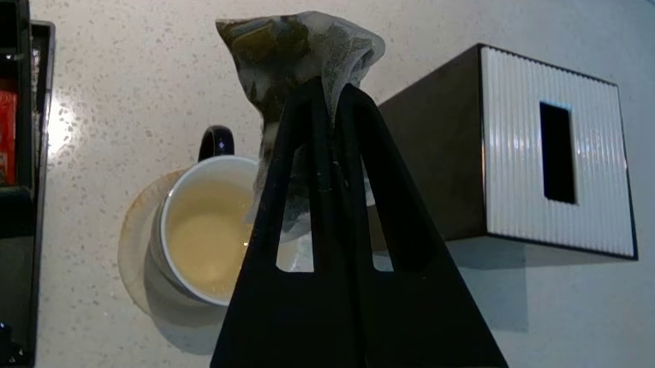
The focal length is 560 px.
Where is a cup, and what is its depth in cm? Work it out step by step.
Position in the image: (201, 229)
Edge pixels: (183, 294), (228, 129)
Size in the image = √((228 − 183)² + (294 − 129)²) = 171 px
Real size ≈ 11.0 cm
Depth = focal length × real size / size in the image = 560 × 11.0 / 171 = 36.0 cm
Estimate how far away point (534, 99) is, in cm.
38.2
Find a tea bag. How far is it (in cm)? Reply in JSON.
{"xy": [300, 47], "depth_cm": 14.3}
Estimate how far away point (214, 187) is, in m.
0.369
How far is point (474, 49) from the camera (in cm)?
37.8
